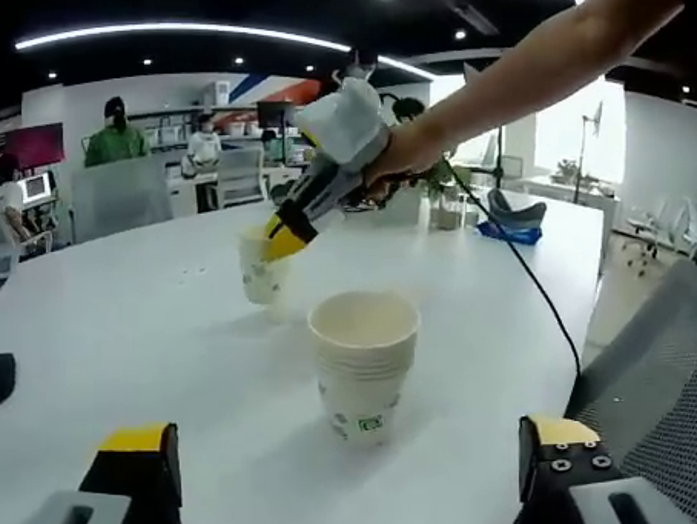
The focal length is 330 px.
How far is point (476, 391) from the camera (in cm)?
28.4
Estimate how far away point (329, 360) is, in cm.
19.0
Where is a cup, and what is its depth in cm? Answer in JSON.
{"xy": [363, 331], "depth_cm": 23.8}
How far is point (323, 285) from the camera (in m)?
0.52
